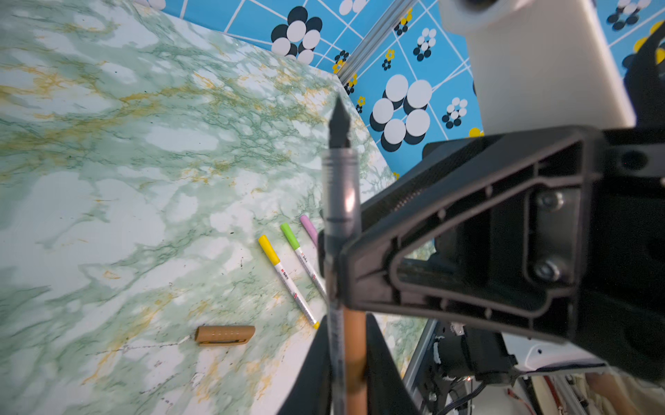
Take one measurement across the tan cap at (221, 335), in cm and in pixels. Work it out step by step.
Real span: about 5.5 cm
Edge pixels: (195, 335), (252, 335)
Apparent span = 252 - 195 = 57 px
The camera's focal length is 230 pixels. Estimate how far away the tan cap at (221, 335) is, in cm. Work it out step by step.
Depth = focal length * real span / apparent span = 230 * 5.5 / 57 = 22.2 cm
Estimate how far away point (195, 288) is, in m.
0.250
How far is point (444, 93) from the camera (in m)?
0.686
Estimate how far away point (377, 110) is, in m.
0.799
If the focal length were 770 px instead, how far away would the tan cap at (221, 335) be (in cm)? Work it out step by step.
Depth = focal length * real span / apparent span = 770 * 5.5 / 57 = 74.3 cm
